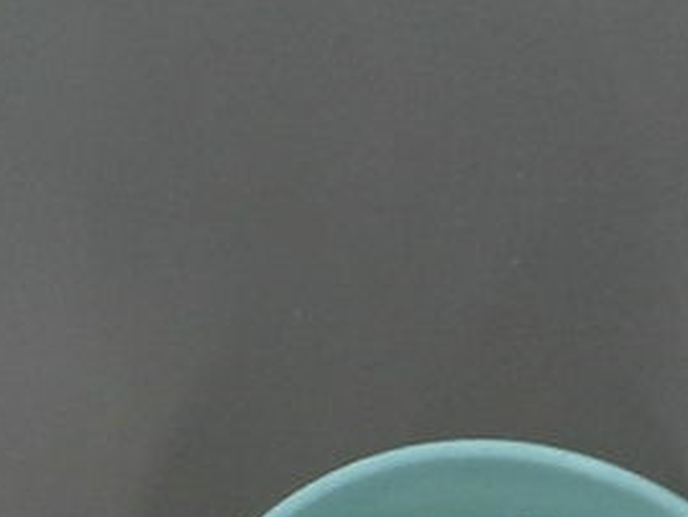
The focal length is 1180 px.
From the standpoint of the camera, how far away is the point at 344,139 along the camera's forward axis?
286 millimetres

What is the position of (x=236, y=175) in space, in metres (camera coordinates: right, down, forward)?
(-0.026, -0.021, 0.293)

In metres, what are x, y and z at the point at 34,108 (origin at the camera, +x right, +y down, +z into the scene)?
(-0.079, -0.039, 0.307)

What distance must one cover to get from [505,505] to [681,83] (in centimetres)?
10.3

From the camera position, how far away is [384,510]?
0.806ft

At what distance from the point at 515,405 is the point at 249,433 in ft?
0.212

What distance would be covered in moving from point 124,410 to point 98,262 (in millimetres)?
37

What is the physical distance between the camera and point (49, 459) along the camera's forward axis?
0.997ft

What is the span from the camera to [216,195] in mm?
294

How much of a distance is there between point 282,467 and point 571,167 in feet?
0.324

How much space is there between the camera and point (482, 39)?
27.8 centimetres

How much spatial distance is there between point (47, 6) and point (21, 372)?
0.093 meters

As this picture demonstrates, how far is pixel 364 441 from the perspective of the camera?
0.933 ft

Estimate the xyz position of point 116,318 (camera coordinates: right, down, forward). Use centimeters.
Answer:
(-5.6, 1.4, 30.0)

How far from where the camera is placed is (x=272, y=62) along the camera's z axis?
291mm

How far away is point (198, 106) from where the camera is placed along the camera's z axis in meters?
0.296

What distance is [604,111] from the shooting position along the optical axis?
271mm
